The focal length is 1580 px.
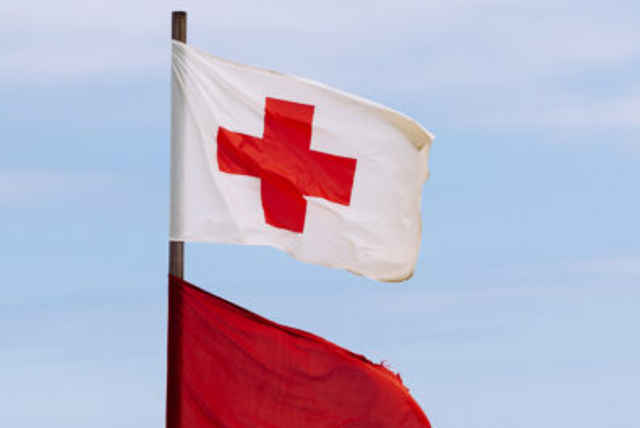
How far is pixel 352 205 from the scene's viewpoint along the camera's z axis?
52.7 feet

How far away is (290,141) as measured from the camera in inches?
629

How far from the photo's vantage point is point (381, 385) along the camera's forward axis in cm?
1616

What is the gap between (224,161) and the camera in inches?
624

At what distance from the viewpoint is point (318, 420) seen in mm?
16061

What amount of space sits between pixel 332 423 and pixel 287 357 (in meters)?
0.84

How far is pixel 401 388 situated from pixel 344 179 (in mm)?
2232

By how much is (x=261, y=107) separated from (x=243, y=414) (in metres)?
3.10

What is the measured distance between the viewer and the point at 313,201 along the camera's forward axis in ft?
52.4

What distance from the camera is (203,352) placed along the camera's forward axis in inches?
625

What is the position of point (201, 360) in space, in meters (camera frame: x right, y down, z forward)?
(-1.19, 1.48, 15.87)

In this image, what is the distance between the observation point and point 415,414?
16.3 m

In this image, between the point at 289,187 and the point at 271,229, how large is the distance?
1.52 feet

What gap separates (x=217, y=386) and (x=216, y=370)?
0.17 meters

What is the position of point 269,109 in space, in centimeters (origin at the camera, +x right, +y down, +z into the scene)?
(-51, -106, 1594)

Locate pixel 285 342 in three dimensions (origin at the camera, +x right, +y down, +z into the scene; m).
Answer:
(-0.34, 1.30, 15.97)

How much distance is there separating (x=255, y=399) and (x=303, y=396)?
19.6 inches

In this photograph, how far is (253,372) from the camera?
1590 centimetres
